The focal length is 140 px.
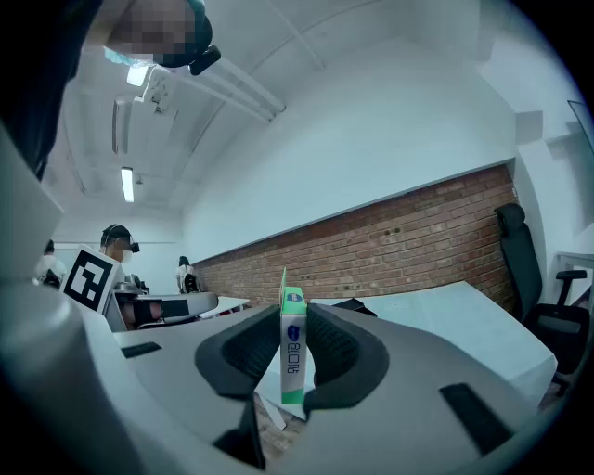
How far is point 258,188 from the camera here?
1421mm

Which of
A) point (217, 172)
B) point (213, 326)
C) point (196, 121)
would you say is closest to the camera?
point (213, 326)

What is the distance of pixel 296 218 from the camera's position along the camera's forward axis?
1146mm

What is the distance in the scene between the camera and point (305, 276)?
1244 millimetres

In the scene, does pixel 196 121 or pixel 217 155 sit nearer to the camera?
pixel 196 121

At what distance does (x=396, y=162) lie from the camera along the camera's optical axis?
721 mm

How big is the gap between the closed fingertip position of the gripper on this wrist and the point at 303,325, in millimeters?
22

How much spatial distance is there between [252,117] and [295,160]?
1.184 m

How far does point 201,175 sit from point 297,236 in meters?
2.515

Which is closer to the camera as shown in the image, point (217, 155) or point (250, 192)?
point (250, 192)

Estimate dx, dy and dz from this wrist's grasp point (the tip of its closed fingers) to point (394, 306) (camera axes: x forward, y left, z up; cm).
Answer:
(57.4, -58.5, -36.6)

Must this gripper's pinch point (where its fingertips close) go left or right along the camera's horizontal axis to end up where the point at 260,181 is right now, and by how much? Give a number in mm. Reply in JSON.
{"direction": "left", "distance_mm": 381}

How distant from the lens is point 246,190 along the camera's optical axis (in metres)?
1.543

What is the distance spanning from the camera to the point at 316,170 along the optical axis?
40.92 inches

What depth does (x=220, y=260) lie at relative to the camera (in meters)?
2.155

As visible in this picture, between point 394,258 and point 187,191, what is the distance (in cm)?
388.5

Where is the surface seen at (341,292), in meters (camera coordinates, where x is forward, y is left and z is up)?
(1.056, -0.353, -0.457)

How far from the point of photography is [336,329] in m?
0.070

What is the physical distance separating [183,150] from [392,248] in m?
3.069

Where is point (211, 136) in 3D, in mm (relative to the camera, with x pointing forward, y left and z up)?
(1659, 1289, 1488)

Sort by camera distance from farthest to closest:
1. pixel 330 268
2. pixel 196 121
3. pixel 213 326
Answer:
pixel 196 121 → pixel 330 268 → pixel 213 326

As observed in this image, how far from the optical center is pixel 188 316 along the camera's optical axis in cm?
13.0

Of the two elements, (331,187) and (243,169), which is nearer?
(331,187)

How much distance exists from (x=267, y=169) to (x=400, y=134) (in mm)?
1189

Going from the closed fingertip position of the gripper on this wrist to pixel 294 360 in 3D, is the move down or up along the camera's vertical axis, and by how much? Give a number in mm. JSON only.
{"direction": "down", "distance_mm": 53}

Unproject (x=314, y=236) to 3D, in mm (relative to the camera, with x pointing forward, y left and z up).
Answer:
(1208, -148, -3)

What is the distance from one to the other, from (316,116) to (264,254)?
4.866ft
